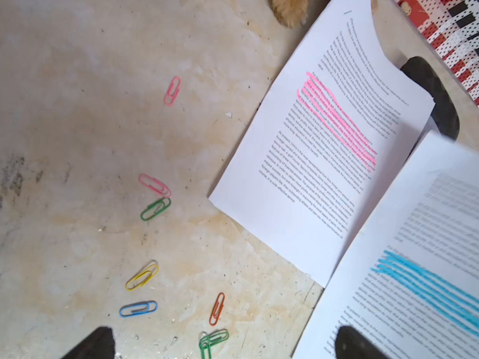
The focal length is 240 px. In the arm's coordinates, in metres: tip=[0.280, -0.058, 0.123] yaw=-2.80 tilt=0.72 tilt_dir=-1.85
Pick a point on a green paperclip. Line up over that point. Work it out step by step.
Green paperclip: pixel (162, 208)
Where the gripper would land: (161, 284)
Gap right in the image ~ -0.001 m
Gap up in the image ~ 0.060 m
Image right, in the arm's axes = (cos(yaw), sin(yaw)) = (cos(-2.80), sin(-2.80)) = (-0.942, -0.335)
Image up, in the arm's axes = (-sin(yaw), cos(yaw)) = (0.335, -0.942)
Move = gap right * image right + gap up * image up = -0.001 * (-0.942, -0.335) + 0.060 * (0.335, -0.942) = (0.021, -0.056) m
Target = tip + move = (0.280, -0.058) + (0.021, -0.056) = (0.301, -0.114) m
Length of the move = sqrt(0.021**2 + (-0.056)**2) = 0.060 m
Lined up already (within 0.02 m)? 0.060 >= 0.02, so no
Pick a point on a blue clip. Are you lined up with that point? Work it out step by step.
Blue clip: pixel (139, 308)
Where the gripper would land: (161, 284)
Gap right in the image ~ -0.017 m
Gap up in the image ~ -0.016 m
Image right, in the arm's axes = (cos(yaw), sin(yaw)) = (cos(-2.80), sin(-2.80)) = (-0.942, -0.335)
Image up, in the arm's axes = (-sin(yaw), cos(yaw)) = (0.335, -0.942)
Move = gap right * image right + gap up * image up = -0.017 * (-0.942, -0.335) + (-0.016) * (0.335, -0.942) = (0.011, 0.021) m
Target = tip + move = (0.280, -0.058) + (0.011, 0.021) = (0.291, -0.037) m
Length of the move = sqrt(0.011**2 + 0.021**2) = 0.024 m
Lined up (within 0.02 m)? 0.024 >= 0.02, so no
